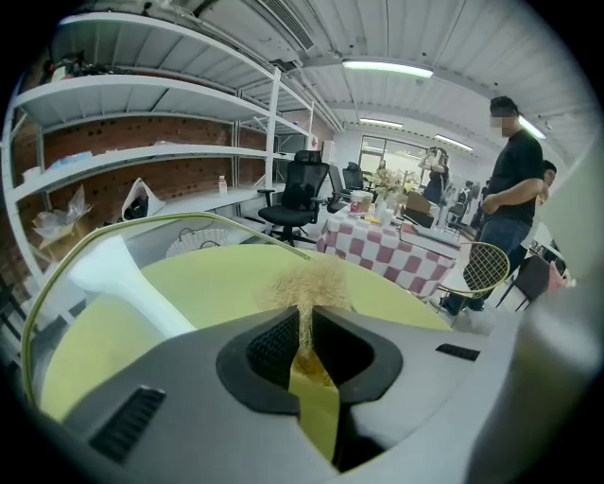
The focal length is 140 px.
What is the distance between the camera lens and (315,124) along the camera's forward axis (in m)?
3.430

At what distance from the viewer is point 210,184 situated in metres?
1.499

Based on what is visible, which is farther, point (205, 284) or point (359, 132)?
point (359, 132)

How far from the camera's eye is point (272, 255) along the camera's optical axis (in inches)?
11.18

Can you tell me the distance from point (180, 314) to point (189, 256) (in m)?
0.132

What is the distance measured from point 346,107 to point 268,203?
12.493ft

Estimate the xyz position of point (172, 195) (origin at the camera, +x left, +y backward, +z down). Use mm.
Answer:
(1342, -1133, -474)

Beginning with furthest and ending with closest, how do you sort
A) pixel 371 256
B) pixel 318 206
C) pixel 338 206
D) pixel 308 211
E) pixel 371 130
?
1. pixel 371 130
2. pixel 338 206
3. pixel 308 211
4. pixel 318 206
5. pixel 371 256

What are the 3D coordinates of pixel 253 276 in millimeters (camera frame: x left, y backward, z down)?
(80, -227, 58)

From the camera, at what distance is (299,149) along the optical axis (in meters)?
2.210

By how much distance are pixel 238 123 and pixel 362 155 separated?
502.1 centimetres

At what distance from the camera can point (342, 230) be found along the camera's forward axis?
674 millimetres

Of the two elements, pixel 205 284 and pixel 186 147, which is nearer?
pixel 205 284

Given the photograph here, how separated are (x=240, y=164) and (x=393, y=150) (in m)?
5.451

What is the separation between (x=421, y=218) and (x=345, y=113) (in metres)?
4.599

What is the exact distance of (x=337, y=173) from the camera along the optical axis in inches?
75.39

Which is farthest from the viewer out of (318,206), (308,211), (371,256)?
(308,211)

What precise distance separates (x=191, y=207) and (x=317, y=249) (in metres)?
0.915

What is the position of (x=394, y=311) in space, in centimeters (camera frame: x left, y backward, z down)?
(-14.4, -18.9, 11.0)

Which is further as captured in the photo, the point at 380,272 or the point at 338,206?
the point at 338,206

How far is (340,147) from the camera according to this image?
4874 millimetres

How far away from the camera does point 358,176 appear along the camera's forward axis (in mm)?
2919

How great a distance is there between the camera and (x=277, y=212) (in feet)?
4.548
